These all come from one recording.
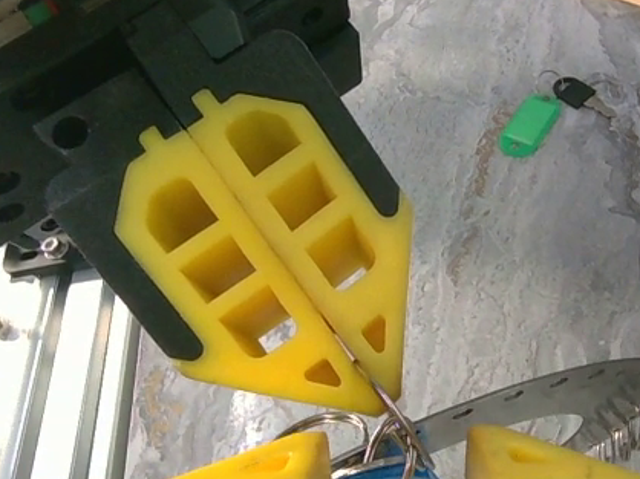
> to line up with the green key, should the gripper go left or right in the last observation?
right
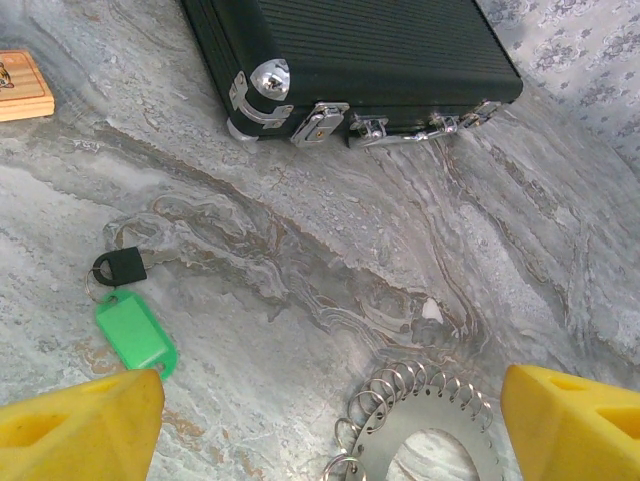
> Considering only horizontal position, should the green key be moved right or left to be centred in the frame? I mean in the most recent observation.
right
